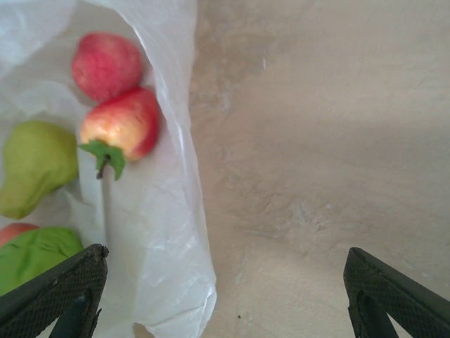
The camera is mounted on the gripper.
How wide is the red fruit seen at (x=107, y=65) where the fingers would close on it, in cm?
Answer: Around 6 cm, I'd say.
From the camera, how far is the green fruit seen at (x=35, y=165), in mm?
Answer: Looks like 232 mm.
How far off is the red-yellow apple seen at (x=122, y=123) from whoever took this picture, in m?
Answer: 0.21 m from the camera.
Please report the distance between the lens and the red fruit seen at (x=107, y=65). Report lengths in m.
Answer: Close to 0.21 m.
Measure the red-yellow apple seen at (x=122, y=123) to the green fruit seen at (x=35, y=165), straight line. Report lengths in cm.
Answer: About 9 cm, straight-line.
